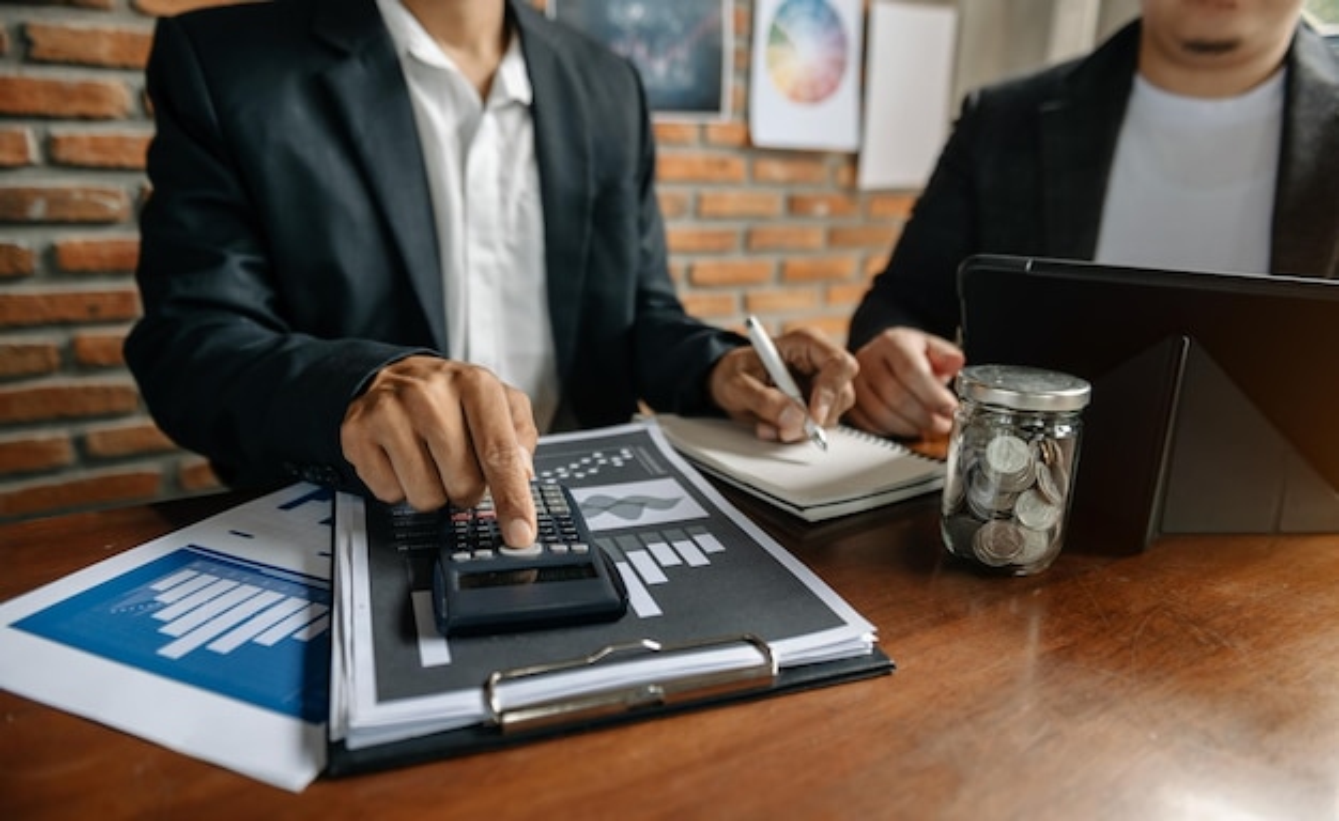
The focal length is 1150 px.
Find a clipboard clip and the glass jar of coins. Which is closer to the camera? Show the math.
Clipboard clip: at (632, 689), depth ≈ 44.5 cm
Glass jar of coins: at (1012, 467), depth ≈ 54.4 cm
Depths: 44.5 < 54.4
Closer: clipboard clip
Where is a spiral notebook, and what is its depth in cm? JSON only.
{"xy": [805, 467], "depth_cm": 69.2}
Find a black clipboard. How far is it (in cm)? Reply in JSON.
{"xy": [582, 657], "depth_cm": 45.7}
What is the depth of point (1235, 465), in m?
0.618
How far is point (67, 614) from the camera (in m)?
0.495
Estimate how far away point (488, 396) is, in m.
0.553
